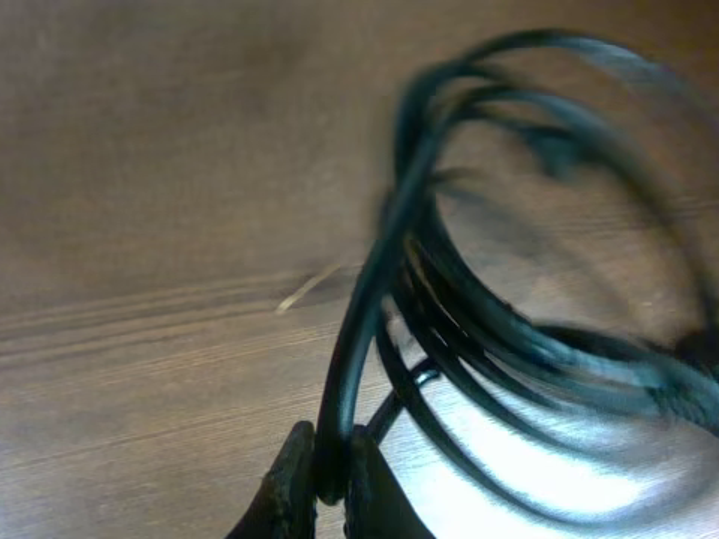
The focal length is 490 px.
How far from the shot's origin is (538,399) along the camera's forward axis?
40.7 cm

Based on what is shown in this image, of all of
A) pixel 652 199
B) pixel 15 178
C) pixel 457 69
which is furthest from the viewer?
pixel 652 199

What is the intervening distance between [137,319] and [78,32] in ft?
0.696

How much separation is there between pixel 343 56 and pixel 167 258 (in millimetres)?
205

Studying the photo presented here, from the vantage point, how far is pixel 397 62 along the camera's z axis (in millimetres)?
383

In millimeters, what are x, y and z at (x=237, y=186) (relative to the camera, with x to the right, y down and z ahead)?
(-92, -62, 360)

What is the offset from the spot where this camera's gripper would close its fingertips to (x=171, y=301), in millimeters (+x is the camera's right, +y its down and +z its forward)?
(-134, -11, 256)

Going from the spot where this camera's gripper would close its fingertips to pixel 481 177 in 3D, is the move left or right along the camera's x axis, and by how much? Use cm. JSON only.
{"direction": "right", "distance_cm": 10.3}

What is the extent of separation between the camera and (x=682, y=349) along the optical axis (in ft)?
1.428

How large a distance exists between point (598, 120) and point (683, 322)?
19.1cm

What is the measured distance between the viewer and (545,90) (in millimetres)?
409

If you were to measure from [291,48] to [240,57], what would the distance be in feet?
0.129

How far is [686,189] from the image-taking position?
1.427ft

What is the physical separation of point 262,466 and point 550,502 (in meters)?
0.241

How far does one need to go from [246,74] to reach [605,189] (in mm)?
309

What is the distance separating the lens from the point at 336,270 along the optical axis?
37.5 centimetres

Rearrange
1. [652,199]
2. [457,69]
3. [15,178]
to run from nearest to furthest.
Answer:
[15,178] < [457,69] < [652,199]

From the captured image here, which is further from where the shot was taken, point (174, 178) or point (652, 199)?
point (652, 199)

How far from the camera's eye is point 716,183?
441mm

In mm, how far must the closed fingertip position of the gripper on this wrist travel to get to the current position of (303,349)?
280

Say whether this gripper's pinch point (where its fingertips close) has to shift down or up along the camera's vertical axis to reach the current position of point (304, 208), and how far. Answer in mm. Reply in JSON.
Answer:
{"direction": "up", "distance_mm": 81}

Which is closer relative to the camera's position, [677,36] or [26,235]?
[26,235]

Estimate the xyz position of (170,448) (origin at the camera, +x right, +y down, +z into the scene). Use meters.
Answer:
(-0.140, 0.132, 0.351)

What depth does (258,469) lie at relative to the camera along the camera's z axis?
364mm

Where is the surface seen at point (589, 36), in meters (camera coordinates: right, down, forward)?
(0.193, -0.197, 0.416)

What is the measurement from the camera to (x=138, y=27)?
1.133 ft

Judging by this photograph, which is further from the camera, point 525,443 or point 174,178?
point 525,443
